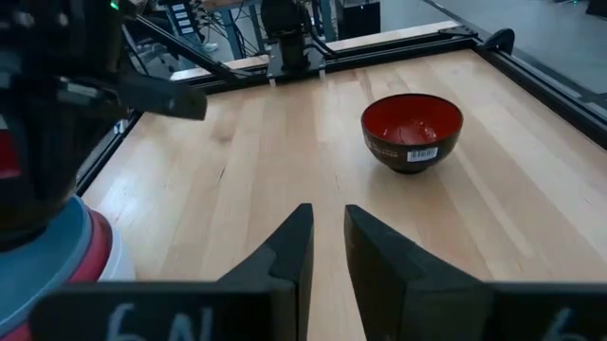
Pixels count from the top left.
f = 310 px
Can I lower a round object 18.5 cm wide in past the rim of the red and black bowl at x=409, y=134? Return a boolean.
false
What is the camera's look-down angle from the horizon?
roughly 39°
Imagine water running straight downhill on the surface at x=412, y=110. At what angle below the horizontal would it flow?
roughly 56°
